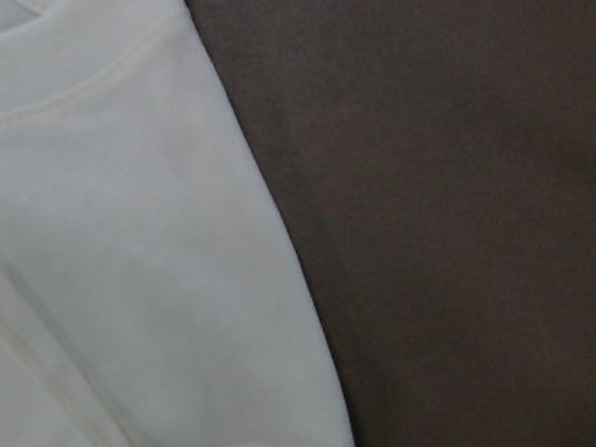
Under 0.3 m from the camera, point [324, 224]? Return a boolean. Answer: true
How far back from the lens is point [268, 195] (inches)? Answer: approximately 6.3 in
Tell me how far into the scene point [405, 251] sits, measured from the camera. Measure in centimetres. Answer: approximately 15.5 cm
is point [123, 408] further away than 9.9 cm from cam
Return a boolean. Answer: true
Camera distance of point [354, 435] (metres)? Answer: approximately 0.151 m
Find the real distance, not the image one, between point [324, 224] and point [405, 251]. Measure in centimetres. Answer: approximately 1.9 cm
